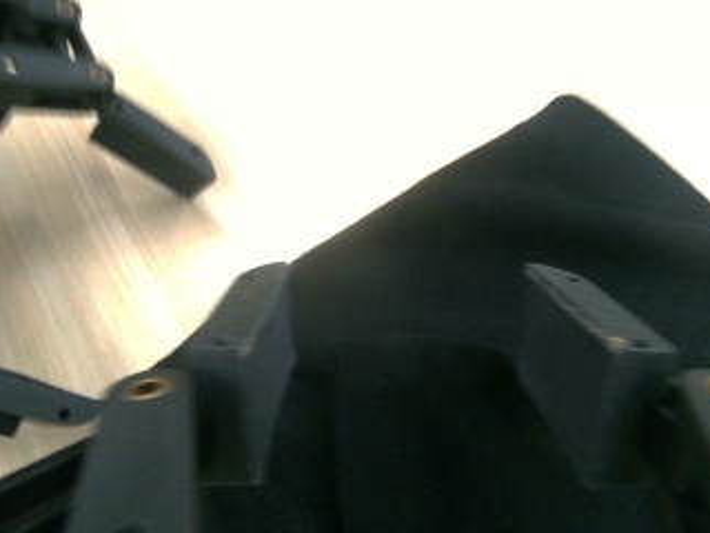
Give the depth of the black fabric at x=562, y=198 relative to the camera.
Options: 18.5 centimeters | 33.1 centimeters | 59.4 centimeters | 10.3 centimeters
18.5 centimeters

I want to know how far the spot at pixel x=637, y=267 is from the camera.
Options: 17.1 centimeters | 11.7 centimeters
17.1 centimeters

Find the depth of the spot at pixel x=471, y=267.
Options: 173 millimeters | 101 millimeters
173 millimeters

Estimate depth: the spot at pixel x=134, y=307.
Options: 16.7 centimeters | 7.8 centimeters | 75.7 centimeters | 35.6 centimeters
16.7 centimeters

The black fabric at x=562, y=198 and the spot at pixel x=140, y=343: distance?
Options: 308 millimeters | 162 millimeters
162 millimeters

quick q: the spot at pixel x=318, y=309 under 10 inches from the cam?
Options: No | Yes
Yes

